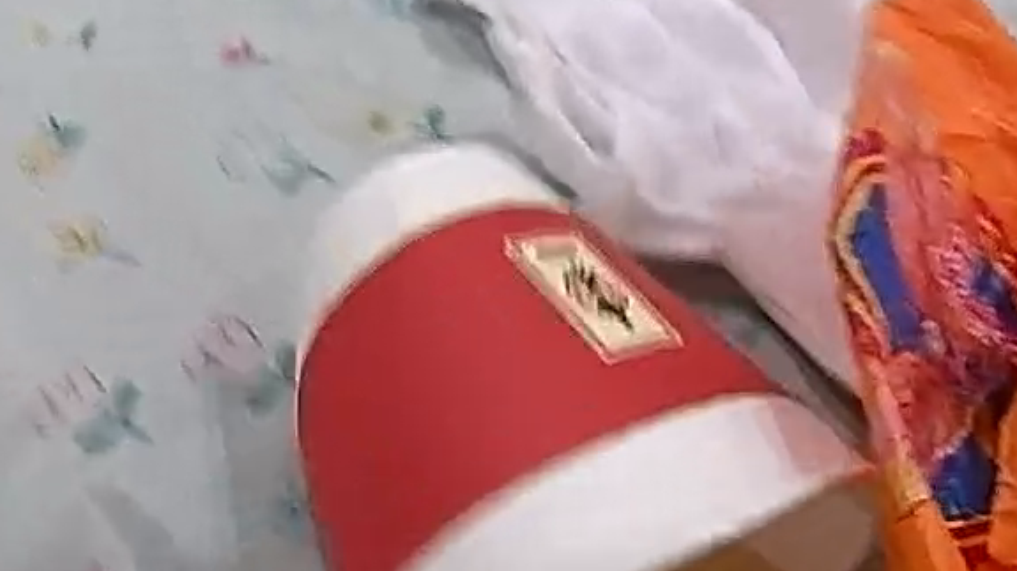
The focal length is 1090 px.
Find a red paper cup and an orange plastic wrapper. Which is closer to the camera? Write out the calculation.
Red paper cup: at (526, 437), depth ≈ 13.6 cm
Orange plastic wrapper: at (1007, 214), depth ≈ 17.0 cm
Compare the depths: 13.6 < 17.0
Answer: red paper cup
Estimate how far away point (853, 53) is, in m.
0.225
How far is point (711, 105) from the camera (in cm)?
22.5
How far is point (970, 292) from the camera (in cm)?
16.0
